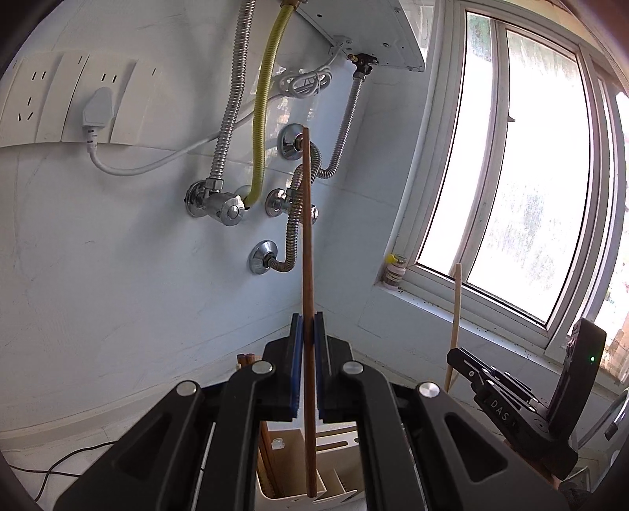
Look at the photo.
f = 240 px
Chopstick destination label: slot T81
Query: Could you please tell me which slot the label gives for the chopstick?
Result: Slot T81
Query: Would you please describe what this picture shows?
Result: A black gripper holds a thin brown wooden stick upright above a cream plastic holder, with hoses and pipe fittings on a white tiled wall and a window to the right.
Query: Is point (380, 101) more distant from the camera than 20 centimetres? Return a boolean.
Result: True
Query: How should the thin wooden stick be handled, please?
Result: Gently, without bending it
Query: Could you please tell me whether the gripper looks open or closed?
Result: Closed on a stick
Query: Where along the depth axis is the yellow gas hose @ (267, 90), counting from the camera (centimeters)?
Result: That's 23.2 centimetres.
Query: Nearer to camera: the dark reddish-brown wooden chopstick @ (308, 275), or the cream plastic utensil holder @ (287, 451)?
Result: The dark reddish-brown wooden chopstick.
